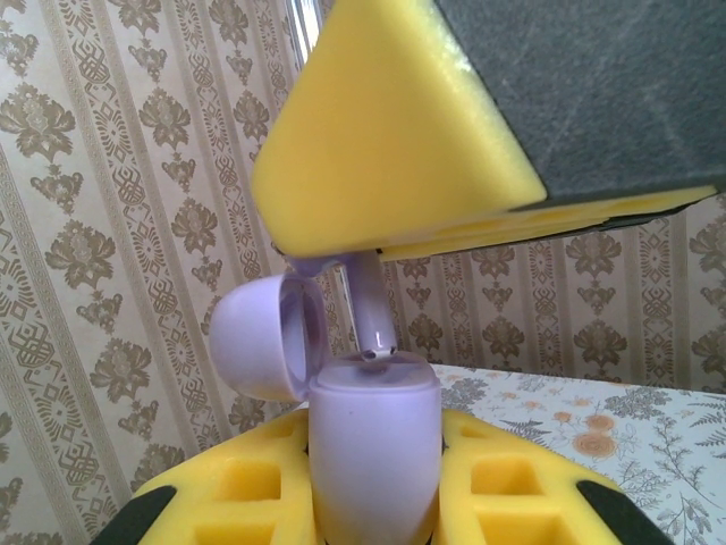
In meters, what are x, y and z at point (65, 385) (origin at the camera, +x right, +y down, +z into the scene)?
(-0.311, 0.115, 0.450)

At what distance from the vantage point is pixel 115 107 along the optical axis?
496 mm

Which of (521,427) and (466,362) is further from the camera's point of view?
(466,362)

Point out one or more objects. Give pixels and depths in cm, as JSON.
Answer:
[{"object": "earbud", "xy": [369, 308], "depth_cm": 6.6}, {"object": "purple charging case", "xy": [374, 455], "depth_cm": 5.7}]

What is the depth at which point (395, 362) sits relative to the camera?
0.226 feet

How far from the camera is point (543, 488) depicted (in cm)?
6.0

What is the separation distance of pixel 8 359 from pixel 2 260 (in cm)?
9.3

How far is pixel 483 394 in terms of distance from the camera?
0.596 m

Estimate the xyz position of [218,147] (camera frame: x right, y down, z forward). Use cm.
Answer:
(-20.5, -17.4, 60.7)

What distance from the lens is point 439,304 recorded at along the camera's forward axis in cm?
75.9

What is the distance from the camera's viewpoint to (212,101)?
60.0 cm

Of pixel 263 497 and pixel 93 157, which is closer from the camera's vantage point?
pixel 263 497

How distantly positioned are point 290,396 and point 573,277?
63.0cm

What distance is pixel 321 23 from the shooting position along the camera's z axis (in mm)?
721

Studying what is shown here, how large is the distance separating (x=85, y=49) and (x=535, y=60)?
0.580 metres

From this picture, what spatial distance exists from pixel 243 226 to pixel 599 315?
51.9 cm

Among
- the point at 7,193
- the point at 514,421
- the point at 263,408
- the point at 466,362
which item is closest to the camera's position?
the point at 7,193

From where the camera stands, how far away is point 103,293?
1.585ft
